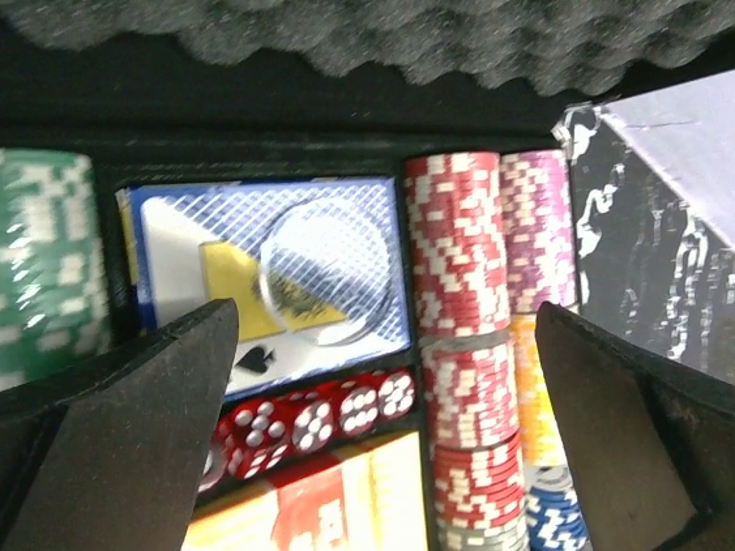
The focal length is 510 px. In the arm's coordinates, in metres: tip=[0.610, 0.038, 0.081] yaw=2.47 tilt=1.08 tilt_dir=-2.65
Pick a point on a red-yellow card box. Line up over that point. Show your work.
Red-yellow card box: pixel (311, 509)
Where the gripper would land: (333, 310)
Offset right in the picture ≈ -0.005 m
Offset up in the picture ≈ -0.066 m
Picture right, in the arm's axes = (cos(yaw), sin(yaw)) = (cos(2.47), sin(2.47)) = (-0.783, 0.622)
Picture up, in the arm's axes = (-sin(yaw), cos(yaw)) = (-0.622, -0.783)
Move = offset right × picture right + offset up × picture up = -0.005 × (-0.783, 0.622) + (-0.066) × (-0.622, -0.783) = (0.045, 0.049) m
New position = tip + move = (0.610, 0.038) + (0.045, 0.049) = (0.655, 0.087) m
Distance to move = √(0.045² + 0.049²) = 0.067 m
Lined up before moving (within 0.02 m)? 0.067 ≥ 0.02, so no
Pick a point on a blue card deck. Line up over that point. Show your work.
Blue card deck: pixel (272, 261)
Where the gripper would land: (333, 310)
Offset right in the picture ≈ -0.022 m
Offset up in the picture ≈ 0.015 m
Picture right, in the arm's axes = (cos(yaw), sin(yaw)) = (cos(2.47), sin(2.47)) = (-0.783, 0.622)
Picture up, in the arm's axes = (-sin(yaw), cos(yaw)) = (-0.622, -0.783)
Move = offset right × picture right + offset up × picture up = -0.022 × (-0.783, 0.622) + 0.015 × (-0.622, -0.783) = (0.008, -0.025) m
New position = tip + move = (0.610, 0.038) + (0.008, -0.025) = (0.618, 0.013) m
Distance to move = √(0.008² + (-0.025)²) = 0.026 m
Lined up before moving (within 0.02 m)? 0.026 ≥ 0.02, so no
